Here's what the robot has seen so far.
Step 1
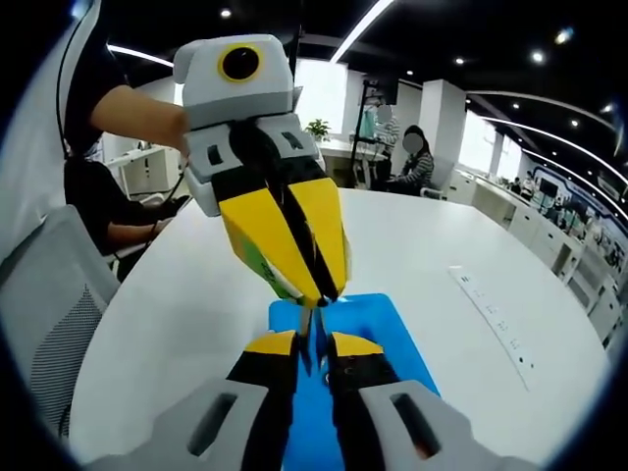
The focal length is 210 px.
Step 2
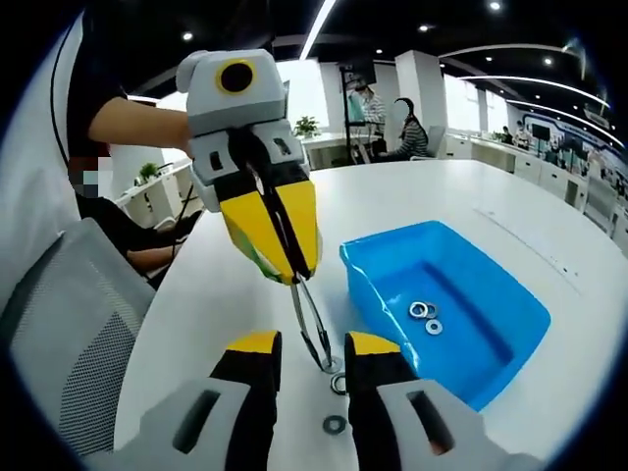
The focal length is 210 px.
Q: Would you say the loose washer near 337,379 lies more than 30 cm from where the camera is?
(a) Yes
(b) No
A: b
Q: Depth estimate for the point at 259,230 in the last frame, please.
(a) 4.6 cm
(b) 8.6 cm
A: b
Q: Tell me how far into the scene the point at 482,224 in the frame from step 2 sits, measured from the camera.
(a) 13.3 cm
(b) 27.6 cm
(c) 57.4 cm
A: b
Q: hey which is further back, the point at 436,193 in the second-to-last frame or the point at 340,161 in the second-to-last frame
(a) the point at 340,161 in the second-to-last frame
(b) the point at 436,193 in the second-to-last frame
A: a
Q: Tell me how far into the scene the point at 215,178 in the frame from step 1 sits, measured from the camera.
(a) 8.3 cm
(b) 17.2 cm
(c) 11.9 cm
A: a
